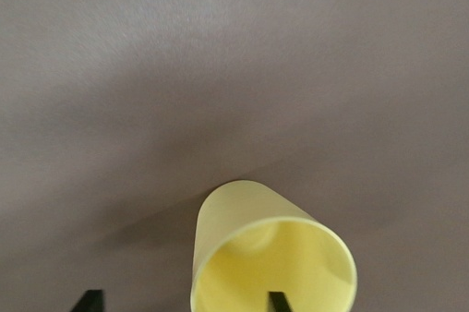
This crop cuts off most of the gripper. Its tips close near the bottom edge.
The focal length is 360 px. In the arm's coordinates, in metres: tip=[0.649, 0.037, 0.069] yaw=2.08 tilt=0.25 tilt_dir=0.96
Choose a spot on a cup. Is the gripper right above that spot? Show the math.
Cup: pixel (266, 276)
Where the gripper would land: (186, 304)
Gap right in the picture ≈ 0.051 m
Gap up in the picture ≈ -0.023 m (measured in the arm's xy plane; from this camera angle, the point appears above the landing spot)
Picture right, in the arm's axes = (cos(yaw), sin(yaw)) = (cos(2.08), sin(2.08)) = (-0.487, 0.873)
Picture up, in the arm's axes = (-sin(yaw), cos(yaw)) = (-0.873, -0.487)
Move = gap right × picture right + gap up × picture up = 0.051 × (-0.487, 0.873) + (-0.023) × (-0.873, -0.487) = (-0.005, 0.056) m
Target = tip + move = (0.649, 0.037) + (-0.005, 0.056) = (0.644, 0.093) m
Distance to move = √((-0.005)² + 0.056²) = 0.056 m
Lined up (within 0.02 m)? 0.056 ≥ 0.02, so no
